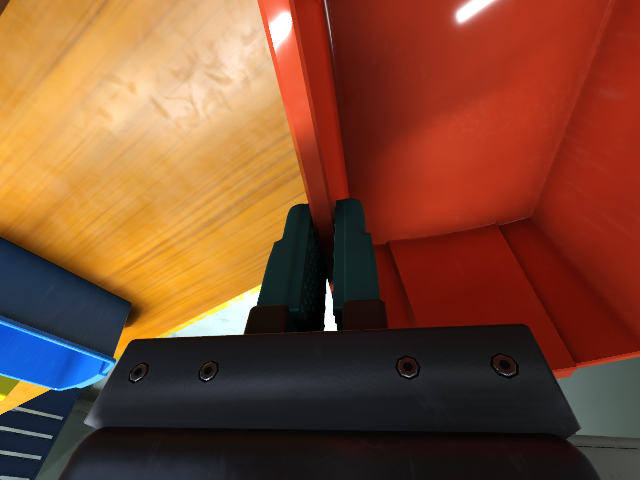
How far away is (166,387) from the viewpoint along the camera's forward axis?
6.4 centimetres

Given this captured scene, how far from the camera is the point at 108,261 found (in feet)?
1.820

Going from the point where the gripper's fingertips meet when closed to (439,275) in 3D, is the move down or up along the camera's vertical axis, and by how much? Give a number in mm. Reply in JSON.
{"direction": "down", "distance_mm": 35}

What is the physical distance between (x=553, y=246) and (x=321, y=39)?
26.2 centimetres

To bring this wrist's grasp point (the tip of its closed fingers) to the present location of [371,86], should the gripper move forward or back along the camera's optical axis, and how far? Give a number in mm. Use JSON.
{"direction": "forward", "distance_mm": 70}

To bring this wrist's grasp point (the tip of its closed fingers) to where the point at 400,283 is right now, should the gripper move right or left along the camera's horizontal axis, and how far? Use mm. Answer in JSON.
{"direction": "right", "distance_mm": 69}

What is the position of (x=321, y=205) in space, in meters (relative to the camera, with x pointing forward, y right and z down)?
(0.104, 0.001, -0.012)

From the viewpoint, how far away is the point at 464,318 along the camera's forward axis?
0.239 meters

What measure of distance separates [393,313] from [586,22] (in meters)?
0.235

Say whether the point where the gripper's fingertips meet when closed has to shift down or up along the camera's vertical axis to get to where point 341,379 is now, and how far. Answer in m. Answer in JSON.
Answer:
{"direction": "down", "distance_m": 0.031}

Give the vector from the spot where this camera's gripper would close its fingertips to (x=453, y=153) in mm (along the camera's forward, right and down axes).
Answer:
(106, 104, -68)

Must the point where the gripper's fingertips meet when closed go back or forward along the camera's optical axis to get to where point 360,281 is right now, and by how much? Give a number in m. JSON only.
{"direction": "back", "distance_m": 0.047}

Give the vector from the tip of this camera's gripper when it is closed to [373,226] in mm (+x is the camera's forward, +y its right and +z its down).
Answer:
(154, 47, -11)

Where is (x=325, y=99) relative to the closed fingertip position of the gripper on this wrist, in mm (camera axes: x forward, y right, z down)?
(-6, -3, -58)

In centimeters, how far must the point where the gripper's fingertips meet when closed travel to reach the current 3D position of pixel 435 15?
15.5

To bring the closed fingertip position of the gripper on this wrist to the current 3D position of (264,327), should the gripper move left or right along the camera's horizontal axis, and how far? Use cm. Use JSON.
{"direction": "left", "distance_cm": 2.0}

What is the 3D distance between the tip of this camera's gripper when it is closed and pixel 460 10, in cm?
16.3

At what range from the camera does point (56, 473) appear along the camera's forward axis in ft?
9.239

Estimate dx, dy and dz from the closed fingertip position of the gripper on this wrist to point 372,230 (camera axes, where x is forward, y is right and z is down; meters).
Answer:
(0.158, 0.047, -0.007)
